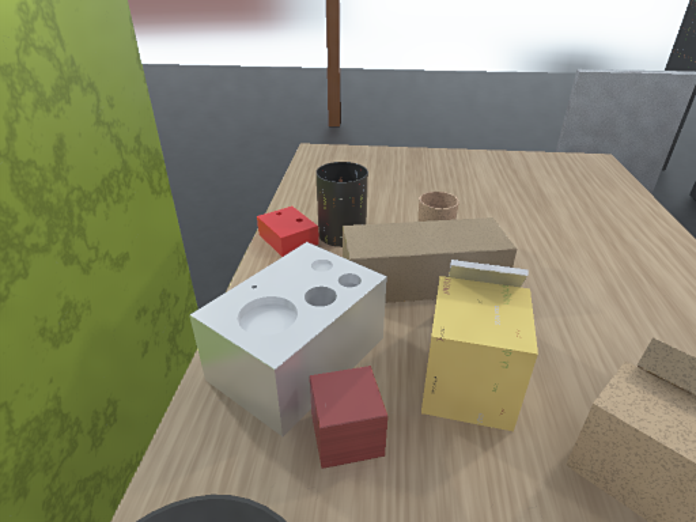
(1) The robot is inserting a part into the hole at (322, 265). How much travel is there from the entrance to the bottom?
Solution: roughly 0.4 centimetres
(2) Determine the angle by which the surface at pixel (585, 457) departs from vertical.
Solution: roughly 0 deg
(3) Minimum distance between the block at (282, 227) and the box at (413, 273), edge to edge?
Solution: roughly 6.5 centimetres
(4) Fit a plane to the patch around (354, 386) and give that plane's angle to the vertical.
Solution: roughly 90 deg
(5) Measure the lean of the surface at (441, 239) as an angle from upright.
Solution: roughly 90 deg
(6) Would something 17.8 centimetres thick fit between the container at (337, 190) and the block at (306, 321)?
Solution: no
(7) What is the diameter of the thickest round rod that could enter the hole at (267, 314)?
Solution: roughly 4.8 centimetres
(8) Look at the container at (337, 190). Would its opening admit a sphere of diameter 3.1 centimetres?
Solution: yes
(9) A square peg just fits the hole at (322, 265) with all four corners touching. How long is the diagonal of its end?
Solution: roughly 2.0 centimetres
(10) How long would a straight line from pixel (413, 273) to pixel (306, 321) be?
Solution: roughly 16.2 centimetres
